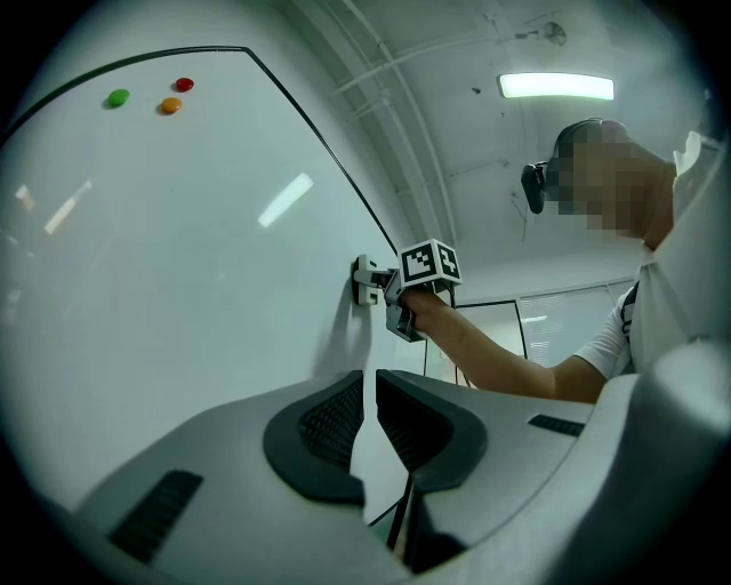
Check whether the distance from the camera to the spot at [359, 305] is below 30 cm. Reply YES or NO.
NO
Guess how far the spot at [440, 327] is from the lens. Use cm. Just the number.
25.4
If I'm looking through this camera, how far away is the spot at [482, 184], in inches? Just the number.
69.4
